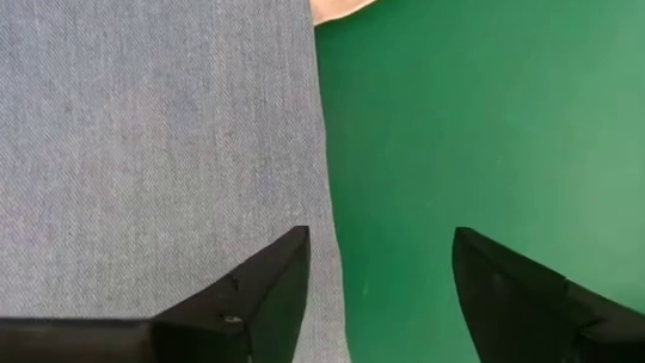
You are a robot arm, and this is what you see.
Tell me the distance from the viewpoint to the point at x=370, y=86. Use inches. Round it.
7in
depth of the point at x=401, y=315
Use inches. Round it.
7in
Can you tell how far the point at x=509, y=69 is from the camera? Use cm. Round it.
19cm
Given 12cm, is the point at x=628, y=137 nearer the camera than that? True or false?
false
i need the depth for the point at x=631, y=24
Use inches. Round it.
8in
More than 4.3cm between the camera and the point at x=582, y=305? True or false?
true
